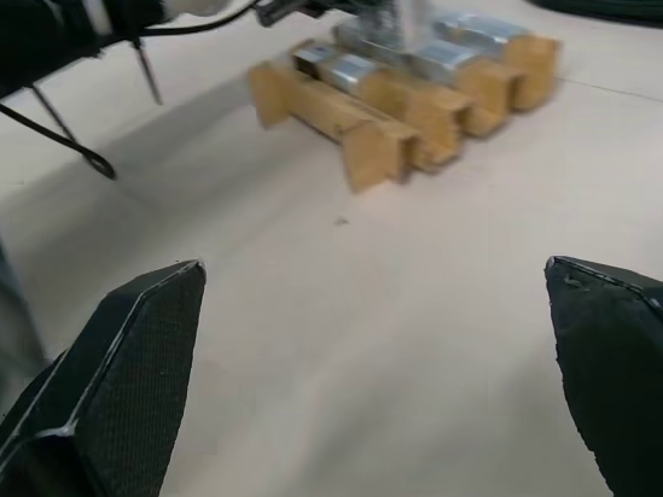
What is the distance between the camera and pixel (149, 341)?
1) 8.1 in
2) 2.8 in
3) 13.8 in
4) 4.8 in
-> 2) 2.8 in
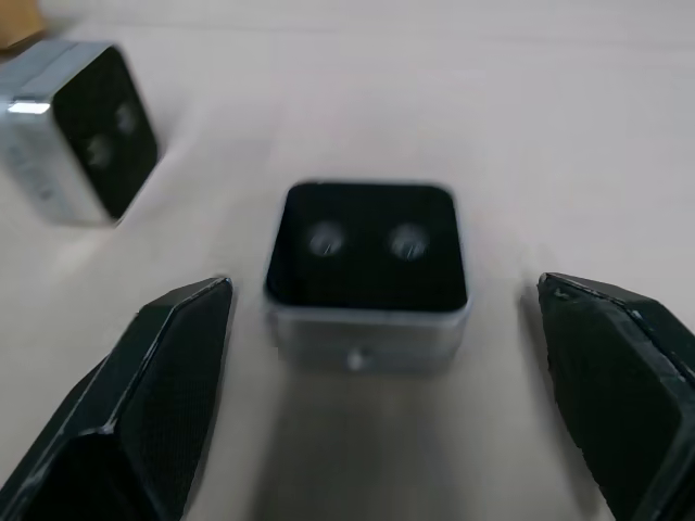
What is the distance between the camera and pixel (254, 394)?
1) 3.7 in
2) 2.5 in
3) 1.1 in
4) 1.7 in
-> 1) 3.7 in
